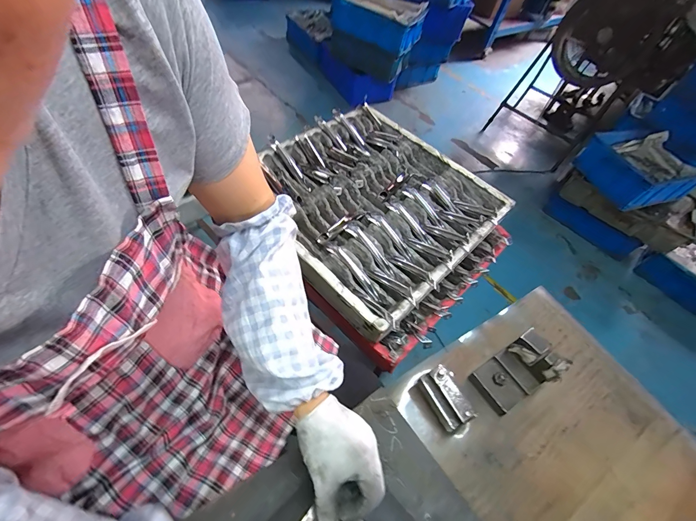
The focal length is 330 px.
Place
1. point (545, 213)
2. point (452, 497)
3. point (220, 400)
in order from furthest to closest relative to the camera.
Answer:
1. point (545, 213)
2. point (220, 400)
3. point (452, 497)

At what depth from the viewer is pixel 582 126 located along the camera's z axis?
2284 mm

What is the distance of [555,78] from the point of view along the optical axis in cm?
211.2

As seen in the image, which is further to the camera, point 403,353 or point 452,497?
point 403,353

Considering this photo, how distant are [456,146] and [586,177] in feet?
2.453

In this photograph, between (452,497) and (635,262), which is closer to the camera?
(452,497)

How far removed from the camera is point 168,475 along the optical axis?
1.263 feet

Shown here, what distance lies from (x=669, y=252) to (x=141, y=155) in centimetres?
214.7

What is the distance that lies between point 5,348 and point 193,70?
0.221m

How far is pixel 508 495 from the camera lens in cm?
40.1

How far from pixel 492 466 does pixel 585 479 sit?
0.121 meters

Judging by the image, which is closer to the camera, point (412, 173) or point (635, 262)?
point (412, 173)

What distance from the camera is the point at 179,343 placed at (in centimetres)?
40.8

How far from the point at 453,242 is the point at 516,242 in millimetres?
1342

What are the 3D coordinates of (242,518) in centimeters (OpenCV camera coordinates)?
(-11.3, 27.7, 35.8)

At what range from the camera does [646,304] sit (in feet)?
5.067

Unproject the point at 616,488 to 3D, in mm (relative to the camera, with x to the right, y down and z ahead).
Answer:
(337, 287, 420)

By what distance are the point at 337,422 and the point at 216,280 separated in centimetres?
29.3

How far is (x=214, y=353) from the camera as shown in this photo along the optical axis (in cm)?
47.3

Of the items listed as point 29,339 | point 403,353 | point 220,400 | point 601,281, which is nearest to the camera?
point 29,339

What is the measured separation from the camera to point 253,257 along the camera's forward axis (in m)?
0.398

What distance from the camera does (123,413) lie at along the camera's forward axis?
1.199ft

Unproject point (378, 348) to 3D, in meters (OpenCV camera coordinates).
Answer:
(0.065, 0.190, 0.722)
